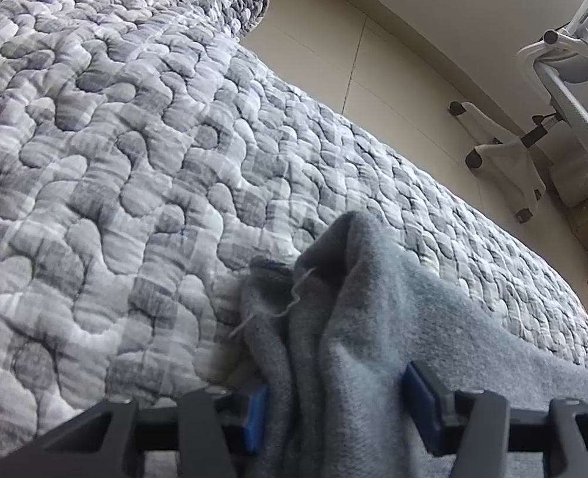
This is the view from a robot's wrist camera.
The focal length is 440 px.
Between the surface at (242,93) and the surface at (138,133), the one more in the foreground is the surface at (138,133).
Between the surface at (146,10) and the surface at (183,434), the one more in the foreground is the surface at (183,434).
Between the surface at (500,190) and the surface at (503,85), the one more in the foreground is the surface at (500,190).
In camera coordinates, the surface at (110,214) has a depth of 15.3 cm.
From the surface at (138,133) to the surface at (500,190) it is 167.0 cm.
